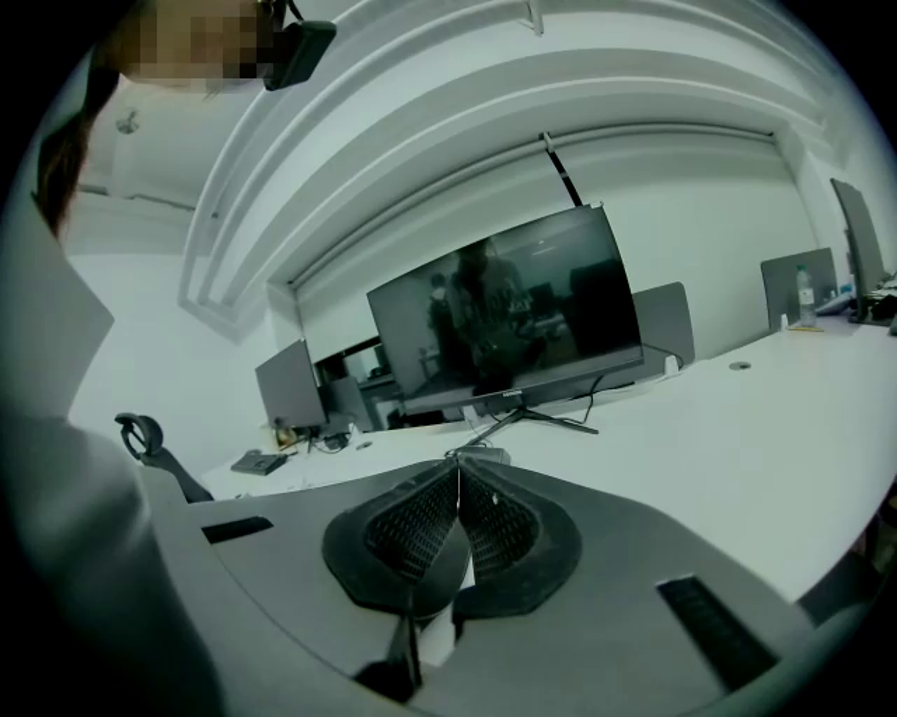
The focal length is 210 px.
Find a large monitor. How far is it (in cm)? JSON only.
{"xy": [530, 307], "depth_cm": 41.8}
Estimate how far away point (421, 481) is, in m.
0.081
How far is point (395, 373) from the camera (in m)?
0.557
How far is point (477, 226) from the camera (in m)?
0.804
